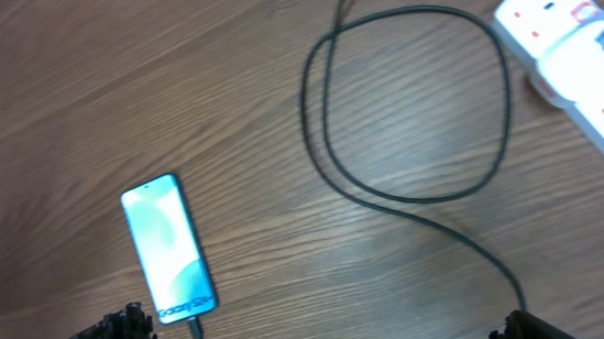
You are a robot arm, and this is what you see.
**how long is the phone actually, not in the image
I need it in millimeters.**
156

